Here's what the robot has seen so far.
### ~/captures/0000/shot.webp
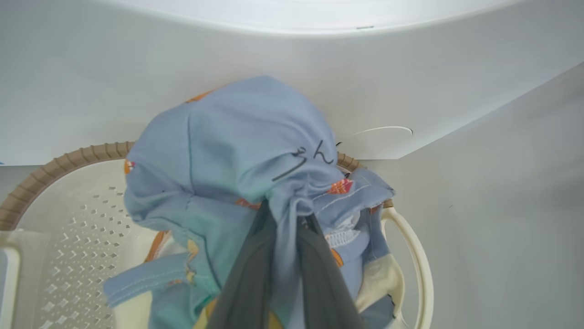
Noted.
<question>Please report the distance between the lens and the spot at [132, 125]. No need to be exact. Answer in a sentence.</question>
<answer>It's about 20 cm away.</answer>
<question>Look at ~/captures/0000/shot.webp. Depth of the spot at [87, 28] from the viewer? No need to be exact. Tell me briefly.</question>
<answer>Somewhere near 11 cm.</answer>
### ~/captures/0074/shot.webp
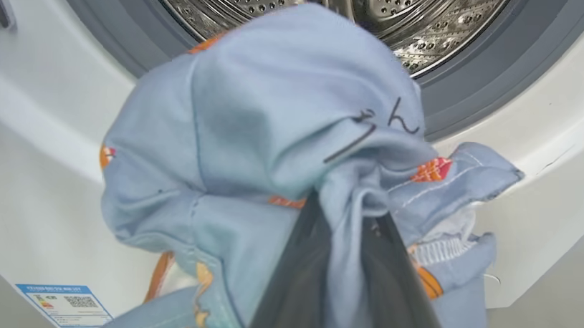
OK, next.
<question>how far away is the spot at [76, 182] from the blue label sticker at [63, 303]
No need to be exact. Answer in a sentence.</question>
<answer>It comes to 20 cm.</answer>
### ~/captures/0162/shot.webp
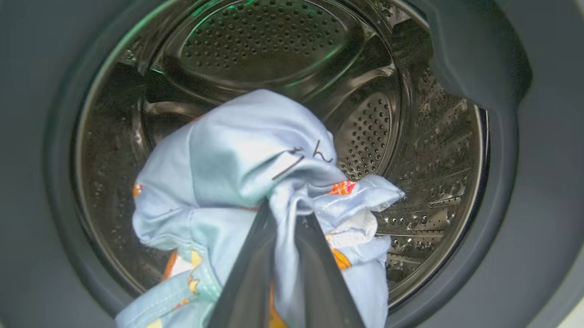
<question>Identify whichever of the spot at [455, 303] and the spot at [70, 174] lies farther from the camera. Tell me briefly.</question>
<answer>Looks like the spot at [455, 303].</answer>
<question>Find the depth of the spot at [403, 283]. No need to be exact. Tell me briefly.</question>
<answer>Roughly 24 cm from the viewpoint.</answer>
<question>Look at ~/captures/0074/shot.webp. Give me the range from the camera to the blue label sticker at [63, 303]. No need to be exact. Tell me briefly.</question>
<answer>41 cm.</answer>
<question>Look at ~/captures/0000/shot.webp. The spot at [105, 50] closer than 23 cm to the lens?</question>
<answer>Yes.</answer>
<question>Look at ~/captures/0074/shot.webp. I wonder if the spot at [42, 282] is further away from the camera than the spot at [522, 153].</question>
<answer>Yes.</answer>
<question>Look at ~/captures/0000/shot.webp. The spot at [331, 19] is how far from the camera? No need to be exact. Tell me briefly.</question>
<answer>13 cm from the camera.</answer>
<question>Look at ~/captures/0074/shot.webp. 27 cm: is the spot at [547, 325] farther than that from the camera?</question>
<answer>Yes.</answer>
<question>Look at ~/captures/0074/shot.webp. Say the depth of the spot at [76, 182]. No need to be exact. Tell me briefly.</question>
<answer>Somewhere near 28 cm.</answer>
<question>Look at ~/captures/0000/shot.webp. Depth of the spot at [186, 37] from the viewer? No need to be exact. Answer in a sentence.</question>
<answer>The camera is 13 cm from the spot at [186, 37].</answer>
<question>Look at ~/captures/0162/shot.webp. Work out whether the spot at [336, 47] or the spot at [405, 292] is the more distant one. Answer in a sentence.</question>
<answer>That's the spot at [336, 47].</answer>
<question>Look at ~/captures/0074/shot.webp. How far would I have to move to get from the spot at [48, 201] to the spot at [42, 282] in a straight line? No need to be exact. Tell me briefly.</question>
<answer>Estimated: 13 cm.</answer>
